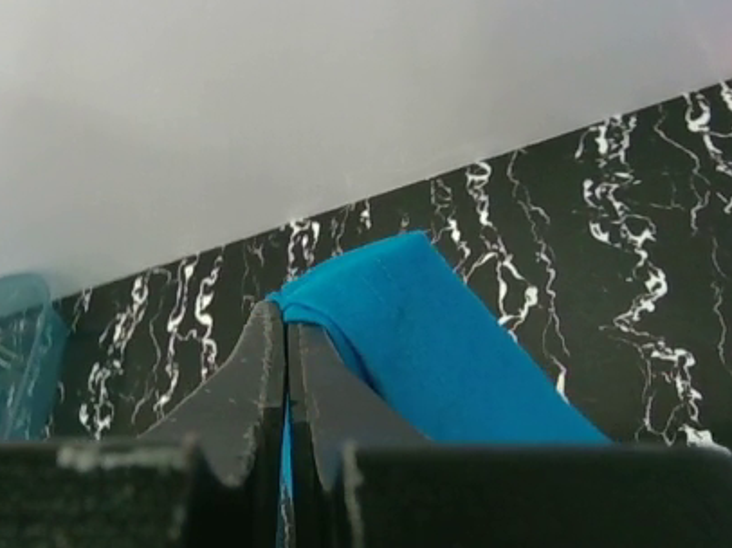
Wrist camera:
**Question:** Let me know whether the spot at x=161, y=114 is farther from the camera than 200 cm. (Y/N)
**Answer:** N

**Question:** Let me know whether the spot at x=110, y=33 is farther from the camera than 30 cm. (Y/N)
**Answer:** Y

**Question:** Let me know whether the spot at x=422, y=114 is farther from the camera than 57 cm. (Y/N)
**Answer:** Y

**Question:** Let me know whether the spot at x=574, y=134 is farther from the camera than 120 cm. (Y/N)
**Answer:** N

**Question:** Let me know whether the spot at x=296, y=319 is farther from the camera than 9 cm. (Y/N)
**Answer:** Y

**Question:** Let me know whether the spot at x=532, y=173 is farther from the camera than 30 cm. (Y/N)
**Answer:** Y

